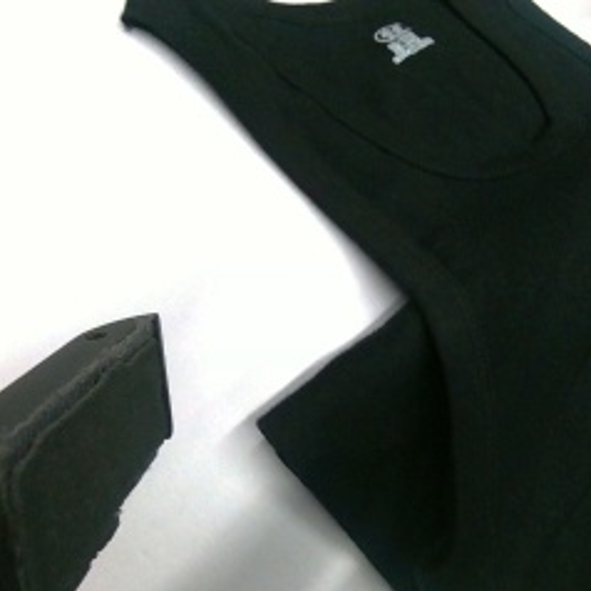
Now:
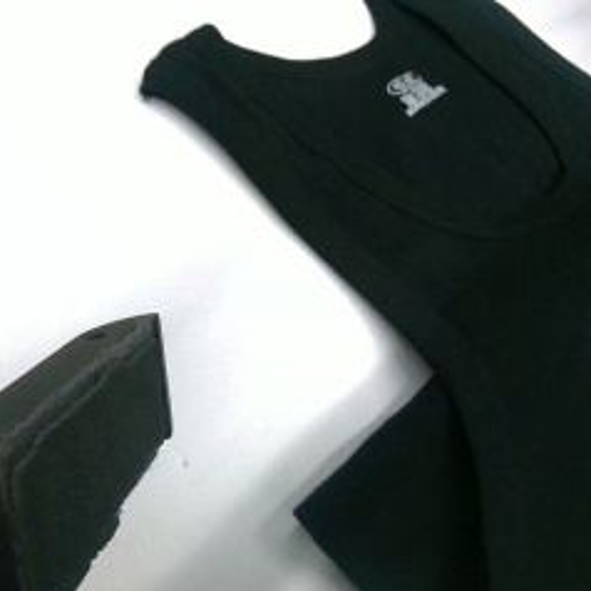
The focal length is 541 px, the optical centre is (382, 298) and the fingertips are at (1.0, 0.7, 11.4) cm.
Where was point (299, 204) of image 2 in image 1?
[279, 136]
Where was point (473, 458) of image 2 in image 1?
[445, 379]
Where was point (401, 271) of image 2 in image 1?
[380, 204]
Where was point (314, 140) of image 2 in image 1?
[298, 78]
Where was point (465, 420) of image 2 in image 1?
[438, 340]
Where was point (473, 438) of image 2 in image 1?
[445, 358]
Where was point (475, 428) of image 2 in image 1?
[448, 350]
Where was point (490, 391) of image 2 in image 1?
[466, 318]
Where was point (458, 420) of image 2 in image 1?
[431, 342]
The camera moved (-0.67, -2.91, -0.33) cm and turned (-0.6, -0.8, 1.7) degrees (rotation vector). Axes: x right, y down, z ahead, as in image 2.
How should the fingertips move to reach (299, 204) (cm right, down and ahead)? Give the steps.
In image 1: (279, 136)
Lens distortion: small
Corrected for the turn = (279, 136) rotated by (0.6, 0.8, -1.7) degrees = (282, 133)
Shift in y = 133 - 204 = -71 px
Pixels from centre = 133 - 298 = -165 px
Depth = (focal length · move down - pixels from centre · move ahead) / shift = (541 · (-2.91) - (-165) · (-0.33)) / (-71) = (-1574.31 - 54.45) / (-71) = -1628.76 / (-71) = 22.9 cm
Right of the camera = (x - centre x) · depth / focal length = (299 - 382) · 22.9 / 541 = -3.5 cm
Down from the camera = (y - centre y) · depth / focal length = (204 - 298) · 22.9 / 541 = -4.0 cm
From the fingertips = (right, down, depth) - fingertips = (-3.5, -4.0, 22.9) - (1.0, 0.7, 11.4) = (-4.5, -4.7, 11.5) cm
Would closing now pinch that exact spot? no
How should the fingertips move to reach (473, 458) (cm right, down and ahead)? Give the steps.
In image 1: (445, 379)
Lens distortion: small
Corrected for the turn = (445, 379) rotated by (0.6, 0.8, -1.7) degrees = (455, 371)
Shift in y = 371 - 458 = -87 px
Pixels from centre = 371 - 298 = 73 px
Depth = (focal length · move down - pixels from centre · move ahead) / shift = (541 · (-2.91) - 73 · (-0.33)) / (-87) = (-1574.31 - (-24.09)) / (-87) = -1550.22 / (-87) = 17.8 cm
Right of the camera = (x - centre x) · depth / focal length = (473 - 382) · 17.8 / 541 = 3.0 cm
Down from the camera = (y - centre y) · depth / focal length = (458 - 298) · 17.8 / 541 = 5.3 cm
From the fingertips = (right, down, depth) - fingertips = (3.0, 5.3, 17.8) - (1.0, 0.7, 11.4) = (2.0, 4.6, 6.4) cm
Would closing now pinch that exact spot? no
